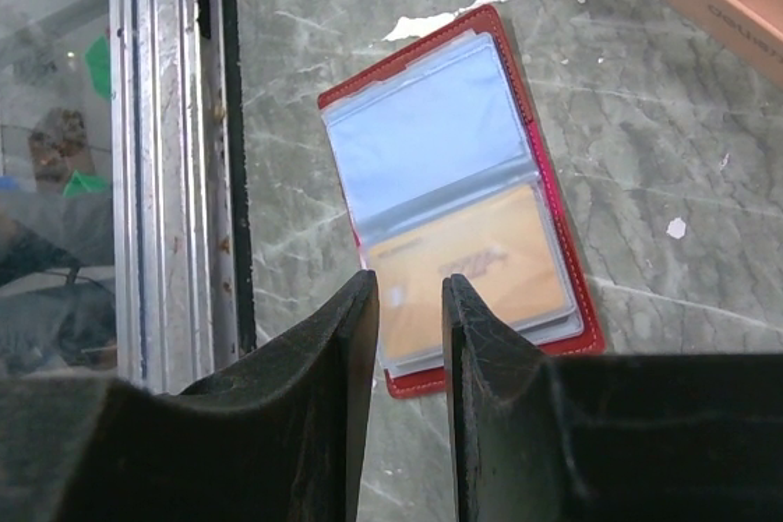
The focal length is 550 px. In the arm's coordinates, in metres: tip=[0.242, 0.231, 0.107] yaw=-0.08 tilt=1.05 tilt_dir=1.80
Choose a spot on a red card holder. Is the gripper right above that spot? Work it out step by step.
Red card holder: pixel (483, 18)
Spot straight below the gripper: (523, 275)
Offset right in the picture ≈ -0.017 m
Offset up in the picture ≈ 0.115 m
Picture right, in the arm's axes = (cos(yaw), sin(yaw)) = (cos(-0.08), sin(-0.08)) = (0.997, -0.080)
Picture up, in the arm's axes = (-sin(yaw), cos(yaw)) = (0.080, 0.997)
Move = offset right * picture right + offset up * picture up = -0.017 * (0.997, -0.080) + 0.115 * (0.080, 0.997) = (-0.008, 0.116) m
Target = tip + move = (0.242, 0.231) + (-0.008, 0.116) = (0.234, 0.347) m
Length of the move = sqrt((-0.008)^2 + 0.116^2) = 0.116 m
Lined up (within 0.02 m)? 0.116 >= 0.02, so no
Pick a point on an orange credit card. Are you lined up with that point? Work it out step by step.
Orange credit card: pixel (493, 242)
Spot straight below the gripper: (523, 275)
Offset right in the picture ≈ -0.013 m
Offset up in the picture ≈ 0.014 m
Picture right, in the arm's axes = (cos(yaw), sin(yaw)) = (cos(-0.08), sin(-0.08)) = (0.997, -0.080)
Picture up, in the arm's axes = (-sin(yaw), cos(yaw)) = (0.080, 0.997)
Move = offset right * picture right + offset up * picture up = -0.013 * (0.997, -0.080) + 0.014 * (0.080, 0.997) = (-0.012, 0.015) m
Target = tip + move = (0.242, 0.231) + (-0.012, 0.015) = (0.230, 0.246) m
Length of the move = sqrt((-0.012)^2 + 0.015^2) = 0.019 m
Lined up (within 0.02 m)? 0.019 < 0.02, so yes
